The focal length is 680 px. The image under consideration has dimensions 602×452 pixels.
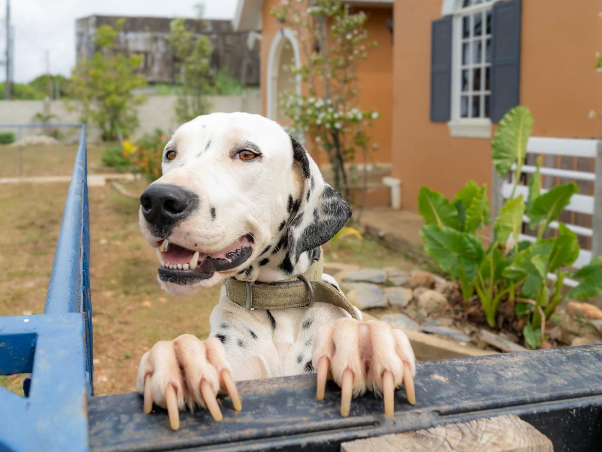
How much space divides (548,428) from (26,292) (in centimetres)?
644

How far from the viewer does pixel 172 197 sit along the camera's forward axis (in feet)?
5.67

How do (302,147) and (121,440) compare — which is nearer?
(121,440)

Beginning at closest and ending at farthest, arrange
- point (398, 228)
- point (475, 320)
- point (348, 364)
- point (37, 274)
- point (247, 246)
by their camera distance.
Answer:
point (348, 364)
point (247, 246)
point (475, 320)
point (37, 274)
point (398, 228)

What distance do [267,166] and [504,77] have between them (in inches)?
276

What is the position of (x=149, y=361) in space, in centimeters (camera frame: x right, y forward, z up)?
(-29, 133, -26)

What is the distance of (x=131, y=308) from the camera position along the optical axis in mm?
6379

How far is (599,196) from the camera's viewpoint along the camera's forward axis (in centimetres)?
597

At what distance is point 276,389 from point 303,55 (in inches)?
521

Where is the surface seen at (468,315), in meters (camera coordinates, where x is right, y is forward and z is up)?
(1.29, 5.27, -0.69)

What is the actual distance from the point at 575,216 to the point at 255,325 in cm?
546

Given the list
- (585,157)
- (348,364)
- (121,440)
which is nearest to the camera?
(121,440)

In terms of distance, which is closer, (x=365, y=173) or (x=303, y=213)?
(x=303, y=213)

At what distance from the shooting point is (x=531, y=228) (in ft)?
16.1

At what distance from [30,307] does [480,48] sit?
6.66 meters

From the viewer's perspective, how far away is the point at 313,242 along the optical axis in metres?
2.11

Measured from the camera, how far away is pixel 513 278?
4767 millimetres

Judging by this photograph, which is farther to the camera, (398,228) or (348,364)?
(398,228)

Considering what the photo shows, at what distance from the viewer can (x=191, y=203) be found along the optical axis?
1763 millimetres

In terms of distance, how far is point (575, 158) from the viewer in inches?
257

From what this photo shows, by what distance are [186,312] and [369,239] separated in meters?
3.87

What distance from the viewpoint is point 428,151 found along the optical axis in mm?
10263

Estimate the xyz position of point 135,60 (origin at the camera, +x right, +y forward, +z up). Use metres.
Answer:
(-6.04, 25.08, 6.04)
